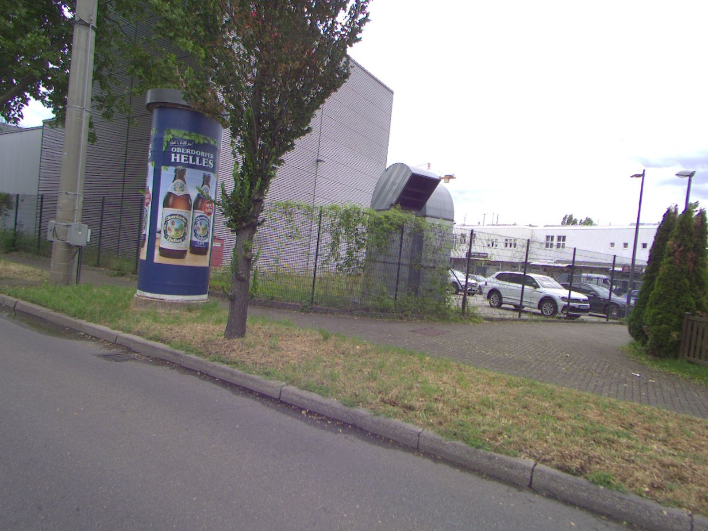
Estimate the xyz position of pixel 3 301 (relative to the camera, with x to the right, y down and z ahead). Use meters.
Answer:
(-7.24, 0.73, 9.35)

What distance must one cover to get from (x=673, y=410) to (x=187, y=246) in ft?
27.8

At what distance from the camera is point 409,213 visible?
12.0 metres

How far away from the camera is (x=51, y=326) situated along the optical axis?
8054 mm

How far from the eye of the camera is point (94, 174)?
22784 millimetres

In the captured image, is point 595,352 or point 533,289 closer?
point 595,352

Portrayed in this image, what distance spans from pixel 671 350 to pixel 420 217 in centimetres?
655

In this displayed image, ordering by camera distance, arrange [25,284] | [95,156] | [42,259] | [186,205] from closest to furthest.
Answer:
1. [186,205]
2. [25,284]
3. [42,259]
4. [95,156]

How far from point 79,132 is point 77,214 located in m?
1.88

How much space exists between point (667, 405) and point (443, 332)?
5.10 metres

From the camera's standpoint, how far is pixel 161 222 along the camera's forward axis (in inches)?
344

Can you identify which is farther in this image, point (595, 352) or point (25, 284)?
point (25, 284)

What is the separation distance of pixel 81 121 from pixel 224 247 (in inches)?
336

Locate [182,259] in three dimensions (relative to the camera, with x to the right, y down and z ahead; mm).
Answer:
(-3377, -115, 8809)

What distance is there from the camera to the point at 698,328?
351 inches

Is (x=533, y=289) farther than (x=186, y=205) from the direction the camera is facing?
Yes

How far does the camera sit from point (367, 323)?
34.8ft

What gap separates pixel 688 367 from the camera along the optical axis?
27.2ft

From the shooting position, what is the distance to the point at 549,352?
9383mm

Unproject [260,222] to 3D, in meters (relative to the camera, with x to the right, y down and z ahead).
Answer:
(-1.39, -0.61, 6.63)

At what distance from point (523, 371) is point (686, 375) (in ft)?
11.8

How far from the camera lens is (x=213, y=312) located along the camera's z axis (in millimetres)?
8872

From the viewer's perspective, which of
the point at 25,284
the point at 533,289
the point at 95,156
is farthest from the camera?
the point at 95,156
